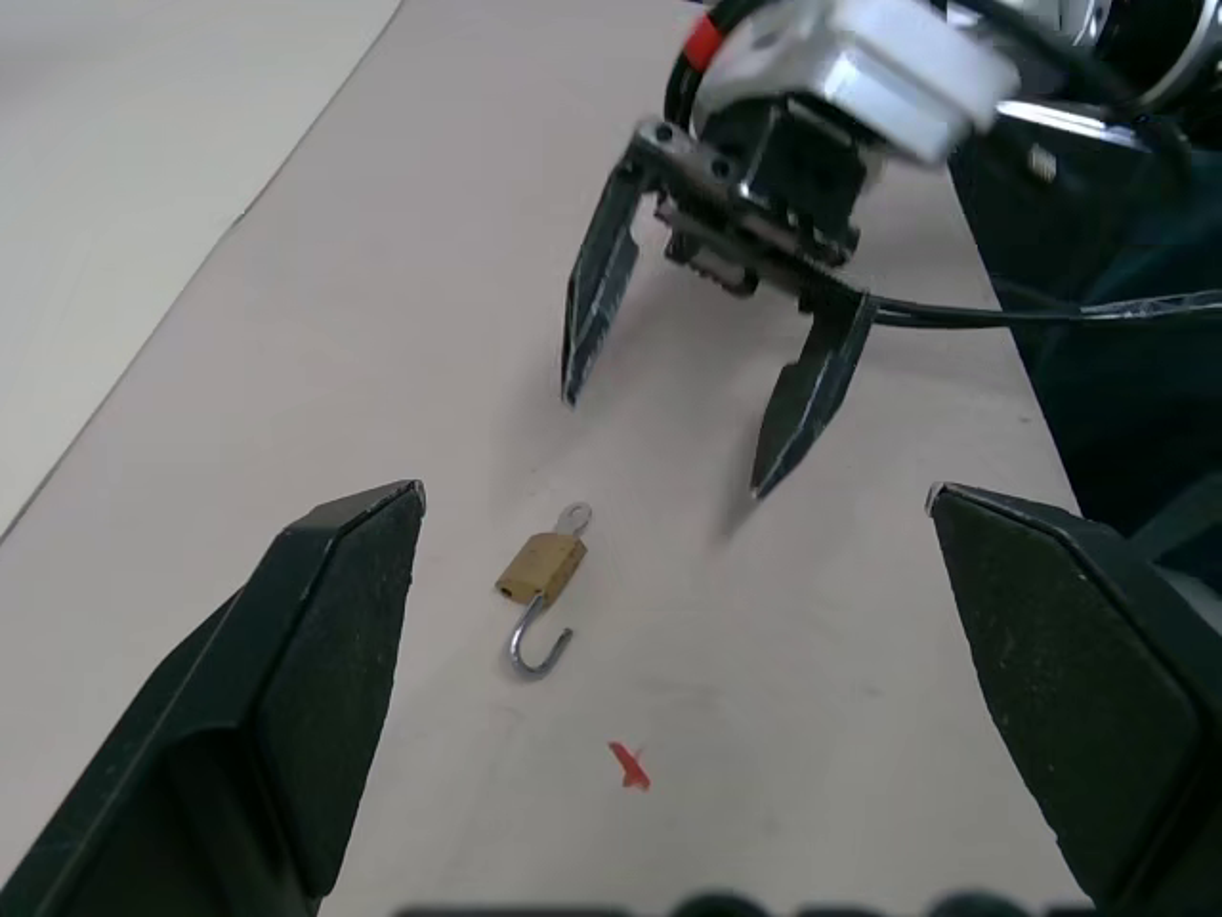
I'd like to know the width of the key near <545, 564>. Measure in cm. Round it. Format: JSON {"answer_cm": 2}
